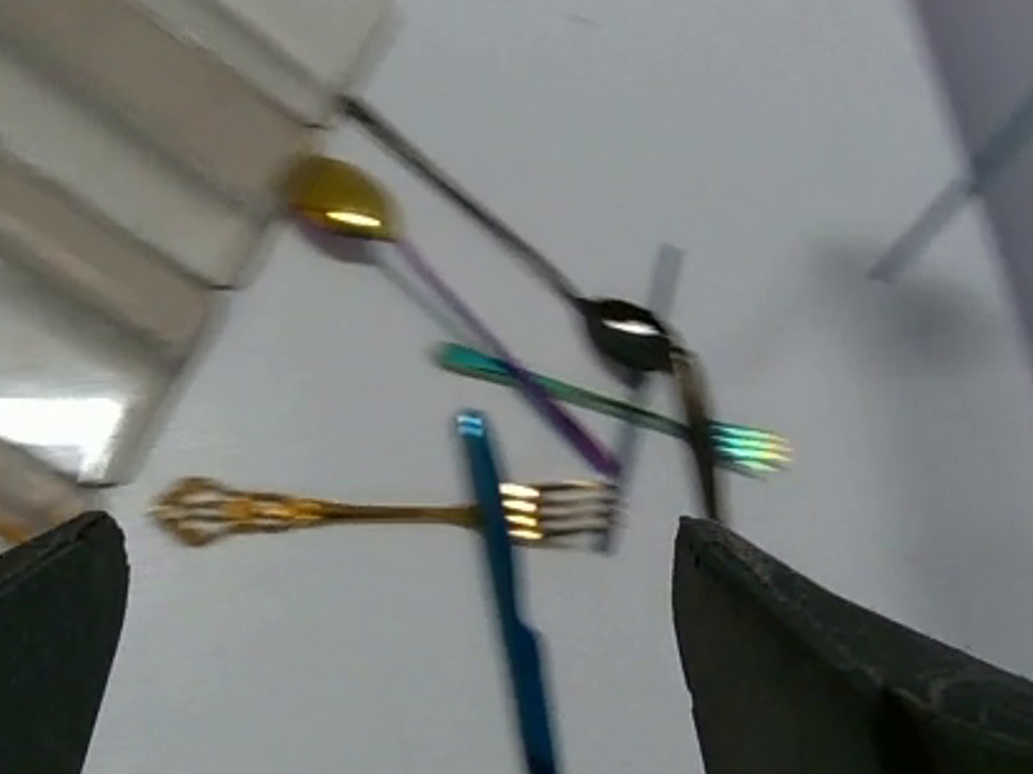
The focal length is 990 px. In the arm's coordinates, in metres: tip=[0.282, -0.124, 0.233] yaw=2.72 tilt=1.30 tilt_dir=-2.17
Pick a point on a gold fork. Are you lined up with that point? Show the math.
Gold fork: at (201, 512)
Where the gripper would land if lowered straight down: (38, 675)
Error right in the image: about 0.050 m
Error up in the image: about 0.063 m
Image right, in the arm's axes = (cos(yaw), sin(yaw)) = (cos(2.72), sin(2.72)) = (-0.912, 0.409)
Image up, in the arm's axes = (-sin(yaw), cos(yaw)) = (-0.409, -0.912)
Move = error right * image right + error up * image up = 0.050 * (-0.912, 0.409) + 0.063 * (-0.409, -0.912) = (-0.071, -0.037) m
Target = tip + move = (0.282, -0.124) + (-0.071, -0.037) = (0.211, -0.161) m
Length of the move = sqrt((-0.071)^2 + (-0.037)^2) = 0.080 m
Lined up (within 0.02 m)? 0.080 >= 0.02, so no
